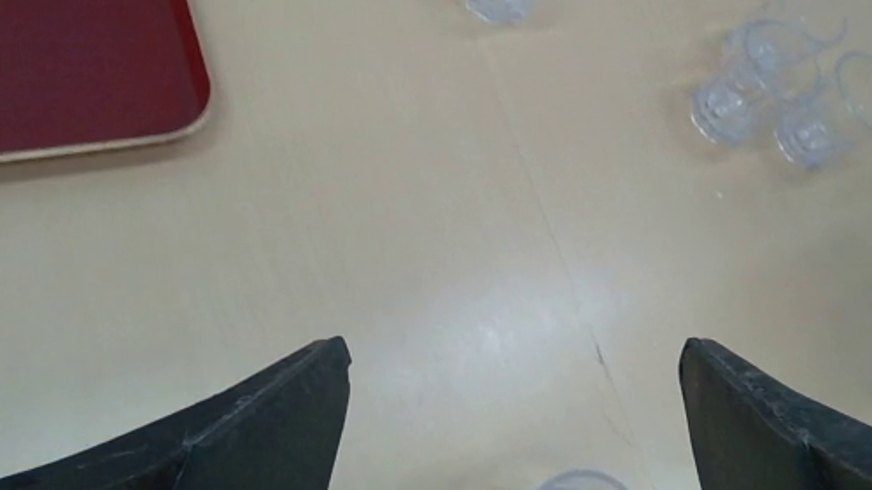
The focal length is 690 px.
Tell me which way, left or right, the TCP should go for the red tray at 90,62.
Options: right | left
left
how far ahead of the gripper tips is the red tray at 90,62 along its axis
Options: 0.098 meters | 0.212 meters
0.212 meters
